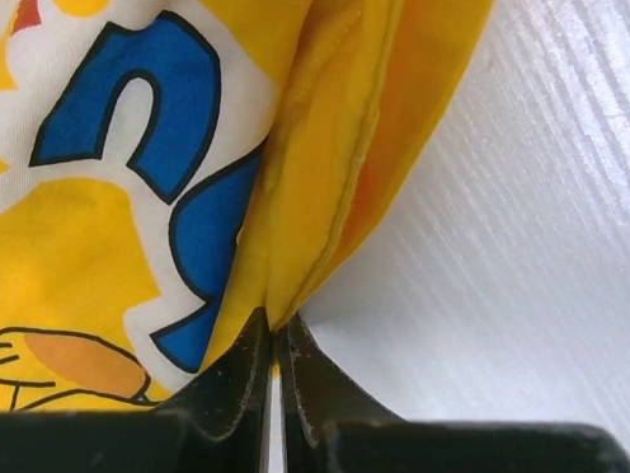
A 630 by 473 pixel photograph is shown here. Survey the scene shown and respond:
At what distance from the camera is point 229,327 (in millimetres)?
154

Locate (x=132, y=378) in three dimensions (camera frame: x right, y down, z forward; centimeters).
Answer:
(-6.2, 4.8, 16.6)

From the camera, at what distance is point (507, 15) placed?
0.340 ft

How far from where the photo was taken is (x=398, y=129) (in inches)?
4.61

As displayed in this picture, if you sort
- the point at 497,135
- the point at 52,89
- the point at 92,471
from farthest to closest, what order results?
the point at 52,89
the point at 497,135
the point at 92,471

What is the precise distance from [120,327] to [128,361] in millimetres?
12

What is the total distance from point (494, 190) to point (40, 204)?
134 mm

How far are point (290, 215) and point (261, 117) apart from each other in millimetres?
26

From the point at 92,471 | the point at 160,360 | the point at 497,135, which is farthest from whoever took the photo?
the point at 160,360

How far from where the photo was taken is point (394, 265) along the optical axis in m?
0.131

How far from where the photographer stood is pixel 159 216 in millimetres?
146

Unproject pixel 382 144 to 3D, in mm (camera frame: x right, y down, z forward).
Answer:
(16, -22, 119)

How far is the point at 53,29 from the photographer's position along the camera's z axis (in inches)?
4.91

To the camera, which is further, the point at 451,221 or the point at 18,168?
the point at 18,168

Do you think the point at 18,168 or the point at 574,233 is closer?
the point at 574,233

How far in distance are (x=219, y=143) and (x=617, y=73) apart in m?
0.091

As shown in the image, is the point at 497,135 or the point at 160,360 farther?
the point at 160,360

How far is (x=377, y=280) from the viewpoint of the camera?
0.439ft

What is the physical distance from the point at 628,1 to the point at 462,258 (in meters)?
0.062

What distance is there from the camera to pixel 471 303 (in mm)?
131

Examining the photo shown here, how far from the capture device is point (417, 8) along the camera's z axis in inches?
4.20

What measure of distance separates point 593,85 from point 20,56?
14.0 cm

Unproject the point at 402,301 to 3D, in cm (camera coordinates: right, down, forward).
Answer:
(2.3, 1.8, 13.5)
